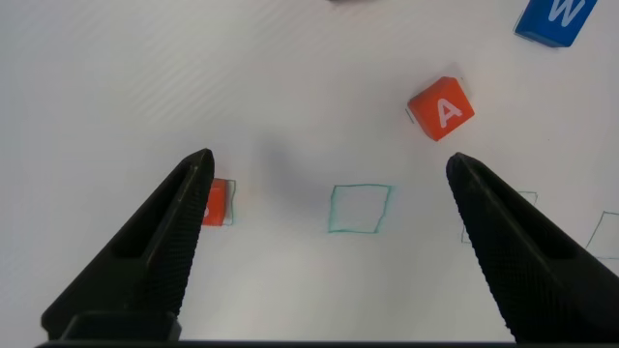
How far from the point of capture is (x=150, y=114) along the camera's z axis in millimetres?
197

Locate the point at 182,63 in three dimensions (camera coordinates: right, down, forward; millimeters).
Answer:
(-73, -66, 188)

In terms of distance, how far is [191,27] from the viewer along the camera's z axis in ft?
0.59

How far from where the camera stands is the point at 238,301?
0.839 ft

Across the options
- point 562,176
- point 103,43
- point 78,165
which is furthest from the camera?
point 562,176

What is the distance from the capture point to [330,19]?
0.612 ft

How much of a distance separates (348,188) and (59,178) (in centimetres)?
19.7

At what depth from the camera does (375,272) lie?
0.846 feet

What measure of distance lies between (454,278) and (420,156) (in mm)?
122

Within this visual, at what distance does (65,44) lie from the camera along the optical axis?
17.9cm

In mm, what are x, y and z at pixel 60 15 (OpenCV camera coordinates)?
(-137, -88, 174)

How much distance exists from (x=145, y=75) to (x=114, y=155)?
0.06m

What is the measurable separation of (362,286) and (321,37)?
196 millimetres

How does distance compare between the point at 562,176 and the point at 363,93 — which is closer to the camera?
the point at 363,93

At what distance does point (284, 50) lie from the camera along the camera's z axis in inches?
7.50

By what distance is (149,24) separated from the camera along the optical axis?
179 mm

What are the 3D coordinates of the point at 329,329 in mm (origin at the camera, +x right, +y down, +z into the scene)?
(23, 139, 276)

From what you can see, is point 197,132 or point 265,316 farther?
point 265,316

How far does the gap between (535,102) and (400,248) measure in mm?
143

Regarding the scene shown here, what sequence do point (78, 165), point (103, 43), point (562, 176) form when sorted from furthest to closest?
1. point (562, 176)
2. point (78, 165)
3. point (103, 43)

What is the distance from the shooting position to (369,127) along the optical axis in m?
0.21

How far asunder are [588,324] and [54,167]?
0.868ft

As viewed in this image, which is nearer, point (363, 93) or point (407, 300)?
point (363, 93)
